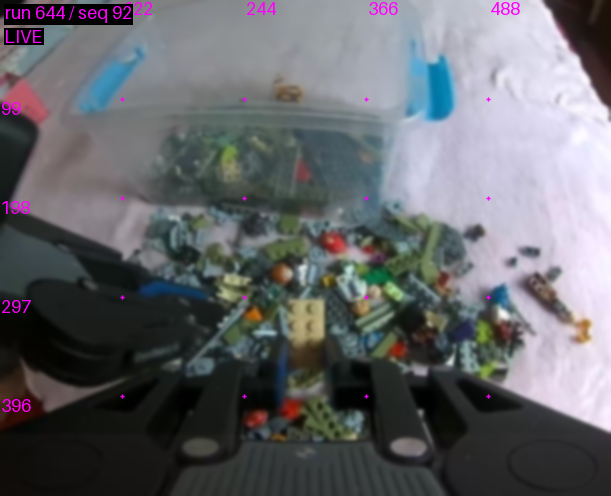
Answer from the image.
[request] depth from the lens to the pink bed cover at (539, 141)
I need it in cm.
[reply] 34.6 cm.
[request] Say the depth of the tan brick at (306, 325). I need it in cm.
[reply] 14.6 cm.
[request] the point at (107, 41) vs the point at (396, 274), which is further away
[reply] The point at (107, 41).
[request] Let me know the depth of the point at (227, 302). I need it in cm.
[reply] 28.5 cm.
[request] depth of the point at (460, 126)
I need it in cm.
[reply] 36.4 cm.
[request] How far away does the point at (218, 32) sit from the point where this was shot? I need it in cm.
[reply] 32.4 cm.
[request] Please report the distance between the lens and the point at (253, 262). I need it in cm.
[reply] 29.0 cm.
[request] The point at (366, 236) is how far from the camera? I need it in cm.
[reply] 30.3 cm.
